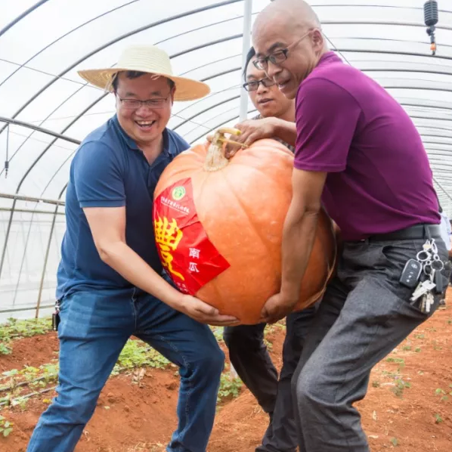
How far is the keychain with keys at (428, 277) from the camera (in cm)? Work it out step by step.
Opposite edges: (433, 238), (424, 313)
Real span ~ 31.5 cm
Span in pixels = sqrt((433 - 424)**2 + (313 - 238)**2) = 76 px
Focal length ~ 600 px
Depth = focal length * real span / span in pixels = 600 * 31.5 / 76 = 248.7 cm
